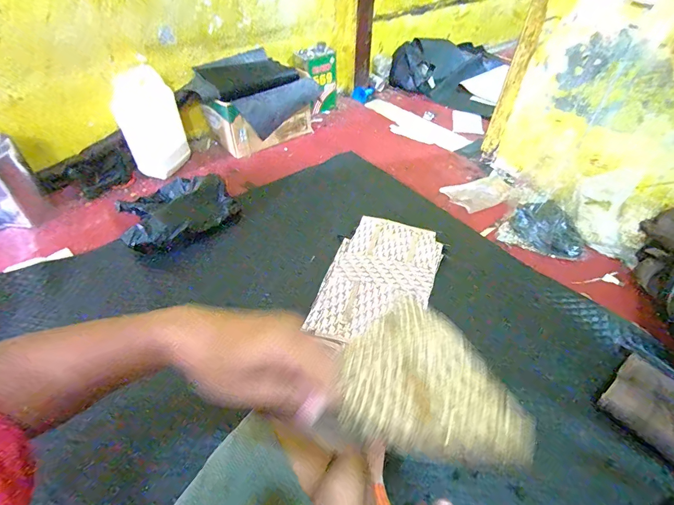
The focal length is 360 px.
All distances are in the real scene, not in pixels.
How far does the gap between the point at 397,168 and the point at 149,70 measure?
3.220ft

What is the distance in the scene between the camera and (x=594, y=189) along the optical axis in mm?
1097

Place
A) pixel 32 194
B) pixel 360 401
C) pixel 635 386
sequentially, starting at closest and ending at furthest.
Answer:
pixel 360 401
pixel 635 386
pixel 32 194

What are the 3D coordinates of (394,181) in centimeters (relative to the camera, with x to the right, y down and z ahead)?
(19.3, -24.0, 119.6)

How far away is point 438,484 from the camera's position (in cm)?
61.8

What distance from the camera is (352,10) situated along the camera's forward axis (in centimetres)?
169.7

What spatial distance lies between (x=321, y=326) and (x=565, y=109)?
1028mm

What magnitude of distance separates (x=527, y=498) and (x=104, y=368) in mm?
700

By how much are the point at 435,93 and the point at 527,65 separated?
895 millimetres

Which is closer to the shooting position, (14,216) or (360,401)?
(360,401)

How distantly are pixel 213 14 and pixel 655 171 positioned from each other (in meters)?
1.56

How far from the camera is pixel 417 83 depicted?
198.3 centimetres

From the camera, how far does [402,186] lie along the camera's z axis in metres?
1.19

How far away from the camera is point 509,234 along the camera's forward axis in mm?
1096

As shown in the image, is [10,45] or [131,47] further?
[131,47]

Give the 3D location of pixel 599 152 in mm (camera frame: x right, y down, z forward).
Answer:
(822, -315, 1113)

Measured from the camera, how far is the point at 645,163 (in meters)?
1.04

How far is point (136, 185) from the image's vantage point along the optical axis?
1335 millimetres

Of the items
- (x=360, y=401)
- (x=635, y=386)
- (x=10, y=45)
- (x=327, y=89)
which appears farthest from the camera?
(x=327, y=89)

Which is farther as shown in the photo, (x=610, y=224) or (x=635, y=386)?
(x=610, y=224)

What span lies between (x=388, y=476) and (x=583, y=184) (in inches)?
41.13

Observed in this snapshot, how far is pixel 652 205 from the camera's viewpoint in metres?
1.07

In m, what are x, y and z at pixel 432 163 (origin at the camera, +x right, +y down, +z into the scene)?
(0.398, -0.375, 1.490)
